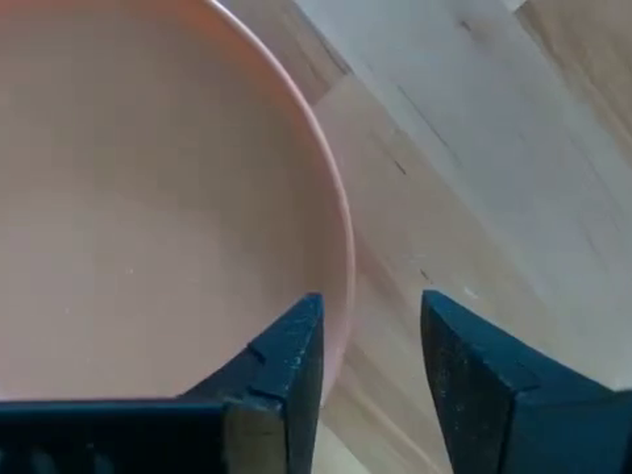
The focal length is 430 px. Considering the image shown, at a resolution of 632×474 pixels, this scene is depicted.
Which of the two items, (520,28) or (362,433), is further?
(362,433)

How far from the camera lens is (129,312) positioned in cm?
16.3

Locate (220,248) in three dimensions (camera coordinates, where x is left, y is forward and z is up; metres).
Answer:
(0.033, 0.152, -0.004)

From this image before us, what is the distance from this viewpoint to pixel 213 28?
13.6 cm

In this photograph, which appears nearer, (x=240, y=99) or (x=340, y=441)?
(x=240, y=99)

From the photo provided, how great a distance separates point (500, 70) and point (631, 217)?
2.41 inches

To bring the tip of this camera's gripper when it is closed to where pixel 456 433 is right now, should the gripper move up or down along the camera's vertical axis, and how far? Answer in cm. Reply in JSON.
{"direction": "down", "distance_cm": 1.9}

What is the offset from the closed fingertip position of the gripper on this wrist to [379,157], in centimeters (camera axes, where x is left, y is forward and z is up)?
(-0.6, 2.7, 4.4)

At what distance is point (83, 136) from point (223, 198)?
5.4cm

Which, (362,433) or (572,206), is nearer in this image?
(572,206)

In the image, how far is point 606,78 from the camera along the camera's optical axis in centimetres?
12.1

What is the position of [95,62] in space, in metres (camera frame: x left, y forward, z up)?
(0.074, 0.144, 0.058)

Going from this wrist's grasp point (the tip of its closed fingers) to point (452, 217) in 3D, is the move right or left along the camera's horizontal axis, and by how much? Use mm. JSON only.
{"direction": "right", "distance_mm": 29}

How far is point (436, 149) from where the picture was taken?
0.133 metres

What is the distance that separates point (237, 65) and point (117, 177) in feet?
0.190

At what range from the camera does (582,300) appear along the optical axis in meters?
0.135

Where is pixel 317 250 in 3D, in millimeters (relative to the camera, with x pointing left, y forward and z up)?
(-1, 146, -5)

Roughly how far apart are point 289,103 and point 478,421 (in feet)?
0.347

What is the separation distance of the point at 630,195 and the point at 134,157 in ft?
0.530

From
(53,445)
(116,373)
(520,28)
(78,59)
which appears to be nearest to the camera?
(53,445)

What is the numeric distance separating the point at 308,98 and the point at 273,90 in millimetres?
12

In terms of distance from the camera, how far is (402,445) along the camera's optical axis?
0.157 m

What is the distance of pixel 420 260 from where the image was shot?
0.462ft

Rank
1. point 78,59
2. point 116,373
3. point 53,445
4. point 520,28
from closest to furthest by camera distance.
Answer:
point 53,445 → point 520,28 → point 78,59 → point 116,373

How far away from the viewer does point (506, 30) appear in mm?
122

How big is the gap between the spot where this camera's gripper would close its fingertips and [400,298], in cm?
3.9

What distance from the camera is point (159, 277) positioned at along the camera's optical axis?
158 mm
